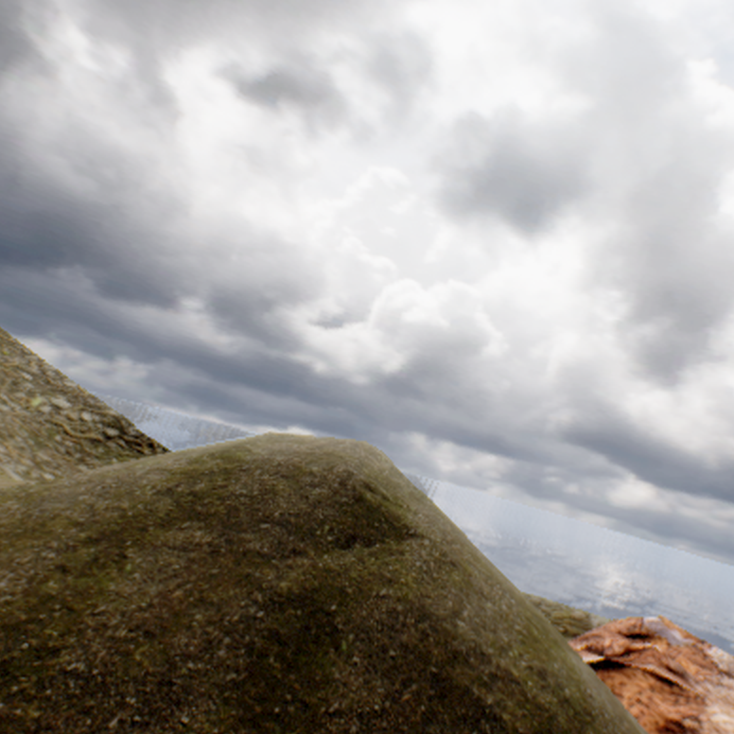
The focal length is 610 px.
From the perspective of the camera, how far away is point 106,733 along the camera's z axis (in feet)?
20.0

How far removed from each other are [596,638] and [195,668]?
24.0m

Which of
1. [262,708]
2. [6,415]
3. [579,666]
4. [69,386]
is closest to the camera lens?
[262,708]

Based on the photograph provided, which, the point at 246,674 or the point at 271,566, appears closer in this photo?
the point at 246,674

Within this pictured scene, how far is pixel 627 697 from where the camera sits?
16.9 meters

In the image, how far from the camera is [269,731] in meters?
6.34

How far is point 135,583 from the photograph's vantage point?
7833 millimetres

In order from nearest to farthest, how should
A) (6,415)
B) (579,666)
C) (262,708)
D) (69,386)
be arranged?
1. (262,708)
2. (579,666)
3. (6,415)
4. (69,386)

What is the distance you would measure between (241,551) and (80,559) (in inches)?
81.7

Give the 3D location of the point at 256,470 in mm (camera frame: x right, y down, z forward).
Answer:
(-1857, 1738, 10371)

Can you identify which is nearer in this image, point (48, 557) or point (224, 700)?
point (224, 700)

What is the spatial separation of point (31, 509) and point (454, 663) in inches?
258

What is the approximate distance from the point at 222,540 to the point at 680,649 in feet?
76.4

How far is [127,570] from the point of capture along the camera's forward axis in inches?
317

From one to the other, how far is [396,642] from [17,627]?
14.3ft

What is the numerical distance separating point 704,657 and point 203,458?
23154 mm

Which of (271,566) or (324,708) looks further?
(271,566)

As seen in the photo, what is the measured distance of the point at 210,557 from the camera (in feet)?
27.4

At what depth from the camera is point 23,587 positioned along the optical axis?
7697 millimetres

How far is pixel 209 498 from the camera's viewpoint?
31.3ft

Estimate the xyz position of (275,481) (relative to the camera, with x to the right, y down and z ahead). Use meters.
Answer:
(-1.48, 1.86, 10.02)

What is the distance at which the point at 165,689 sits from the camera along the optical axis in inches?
258

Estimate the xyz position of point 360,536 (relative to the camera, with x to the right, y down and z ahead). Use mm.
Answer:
(-90, 2541, 9254)
